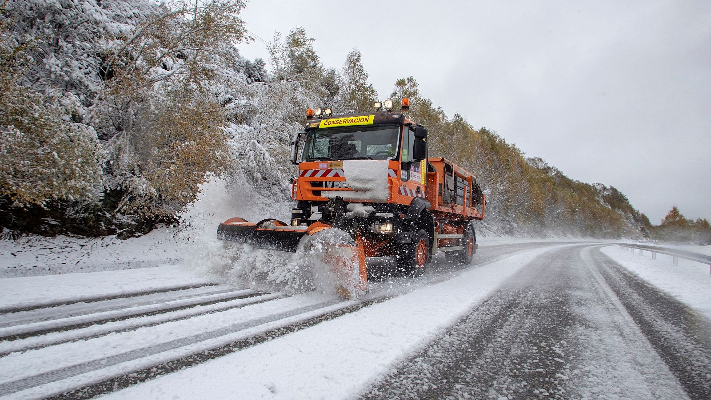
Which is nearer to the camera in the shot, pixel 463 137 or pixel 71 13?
pixel 71 13

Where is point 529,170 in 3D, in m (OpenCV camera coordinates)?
(25.46, -4.36, 49.47)

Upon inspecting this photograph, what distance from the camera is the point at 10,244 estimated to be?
7.25 metres

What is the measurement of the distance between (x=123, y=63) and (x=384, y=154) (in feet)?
28.4

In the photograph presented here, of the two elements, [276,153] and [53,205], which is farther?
[276,153]

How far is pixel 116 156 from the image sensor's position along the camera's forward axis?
30.7 ft

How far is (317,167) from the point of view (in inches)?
240

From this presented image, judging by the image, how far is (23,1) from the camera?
28.0 feet

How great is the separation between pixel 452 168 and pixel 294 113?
9711 millimetres

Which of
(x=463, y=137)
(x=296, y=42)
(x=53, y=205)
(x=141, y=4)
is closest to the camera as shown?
(x=53, y=205)

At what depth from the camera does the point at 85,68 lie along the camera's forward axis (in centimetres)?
950

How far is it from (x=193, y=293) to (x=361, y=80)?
74.2ft

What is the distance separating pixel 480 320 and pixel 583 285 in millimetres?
4325

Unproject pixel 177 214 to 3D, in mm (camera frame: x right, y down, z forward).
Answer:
(-4974, 410, 9445)

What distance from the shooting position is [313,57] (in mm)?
18188

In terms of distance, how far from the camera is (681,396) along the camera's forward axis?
88.3 inches

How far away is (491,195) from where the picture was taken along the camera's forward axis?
107 ft

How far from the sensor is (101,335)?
9.55 feet

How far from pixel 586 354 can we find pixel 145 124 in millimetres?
10894

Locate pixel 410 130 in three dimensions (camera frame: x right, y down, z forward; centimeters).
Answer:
(102, -128, 621)

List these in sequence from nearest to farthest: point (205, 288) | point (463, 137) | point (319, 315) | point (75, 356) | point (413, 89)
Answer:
point (75, 356)
point (319, 315)
point (205, 288)
point (413, 89)
point (463, 137)

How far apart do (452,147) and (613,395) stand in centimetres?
2749

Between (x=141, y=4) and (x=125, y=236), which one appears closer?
(x=125, y=236)
